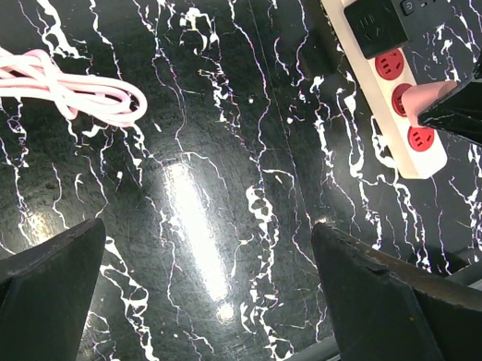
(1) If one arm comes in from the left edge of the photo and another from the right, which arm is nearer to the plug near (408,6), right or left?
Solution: right
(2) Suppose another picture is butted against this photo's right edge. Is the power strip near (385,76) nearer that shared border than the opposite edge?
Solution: yes
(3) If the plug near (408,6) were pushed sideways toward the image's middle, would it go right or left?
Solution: left
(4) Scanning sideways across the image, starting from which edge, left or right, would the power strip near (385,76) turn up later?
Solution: left
